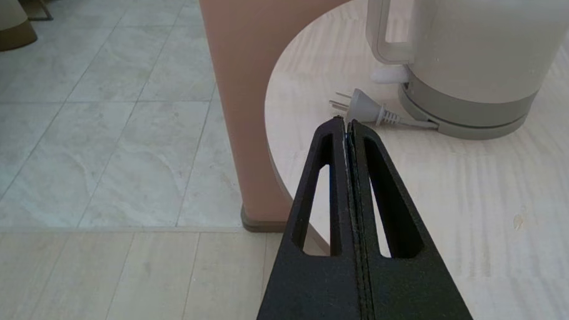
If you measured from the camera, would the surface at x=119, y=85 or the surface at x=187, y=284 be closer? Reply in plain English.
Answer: It's the surface at x=187, y=284.
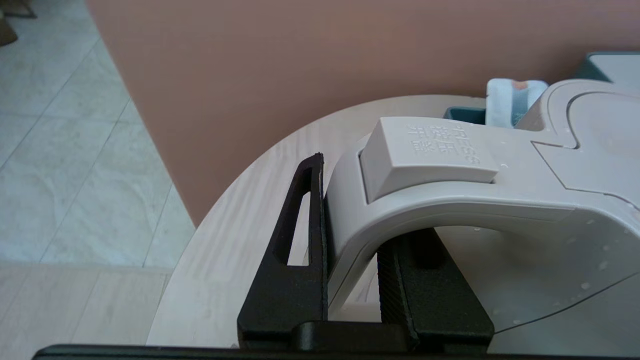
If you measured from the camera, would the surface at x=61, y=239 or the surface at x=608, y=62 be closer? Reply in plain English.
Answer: It's the surface at x=608, y=62.
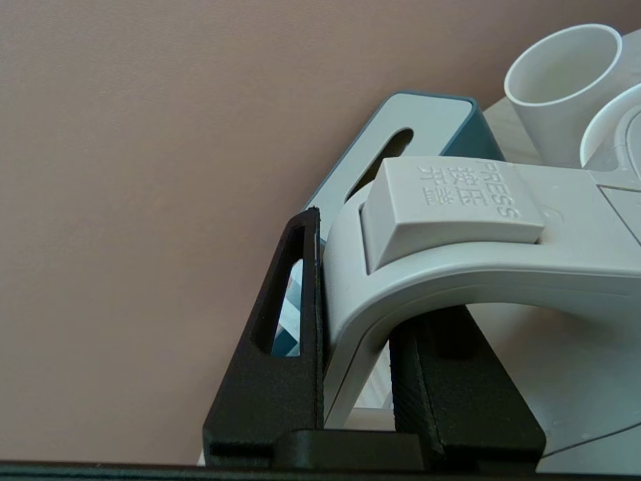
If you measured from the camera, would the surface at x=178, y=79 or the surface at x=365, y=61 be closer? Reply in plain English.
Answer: It's the surface at x=178, y=79.
